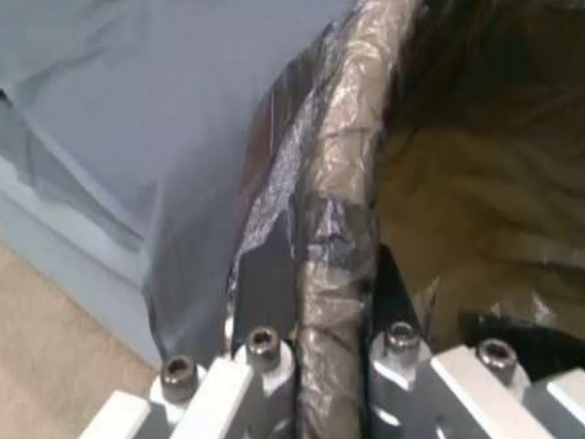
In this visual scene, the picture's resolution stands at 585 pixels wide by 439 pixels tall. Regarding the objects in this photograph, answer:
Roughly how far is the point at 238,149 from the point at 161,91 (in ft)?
0.331

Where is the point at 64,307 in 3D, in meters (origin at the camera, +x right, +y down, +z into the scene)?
(-0.357, 0.103, 0.659)

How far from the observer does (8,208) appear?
610 millimetres

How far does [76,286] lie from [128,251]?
0.261 meters

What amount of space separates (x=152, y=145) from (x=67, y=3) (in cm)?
32.2

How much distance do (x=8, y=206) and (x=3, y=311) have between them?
13.4 centimetres

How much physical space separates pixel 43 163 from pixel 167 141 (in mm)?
145

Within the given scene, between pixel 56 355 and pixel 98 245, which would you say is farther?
pixel 56 355

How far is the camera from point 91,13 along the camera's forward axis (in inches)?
21.97

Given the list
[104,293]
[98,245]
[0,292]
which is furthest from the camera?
[0,292]

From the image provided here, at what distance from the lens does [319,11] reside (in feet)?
1.793

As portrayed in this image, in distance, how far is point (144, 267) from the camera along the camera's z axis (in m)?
0.349

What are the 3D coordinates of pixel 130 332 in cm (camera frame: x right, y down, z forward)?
(-21.5, 11.4, 56.7)

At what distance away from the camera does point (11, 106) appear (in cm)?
43.2

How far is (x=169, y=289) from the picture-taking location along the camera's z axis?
1.221 feet

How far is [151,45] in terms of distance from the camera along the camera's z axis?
0.497m

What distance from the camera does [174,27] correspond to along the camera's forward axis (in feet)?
1.723

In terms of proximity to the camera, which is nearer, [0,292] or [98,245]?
[98,245]

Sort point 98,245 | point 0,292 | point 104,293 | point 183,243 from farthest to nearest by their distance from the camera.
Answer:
point 0,292 > point 104,293 > point 98,245 > point 183,243

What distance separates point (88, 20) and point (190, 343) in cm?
35.0

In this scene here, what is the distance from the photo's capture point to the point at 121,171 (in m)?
0.364

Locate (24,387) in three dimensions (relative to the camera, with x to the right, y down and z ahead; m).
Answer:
(-0.368, 0.173, 0.572)

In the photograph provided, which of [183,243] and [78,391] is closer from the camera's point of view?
[183,243]
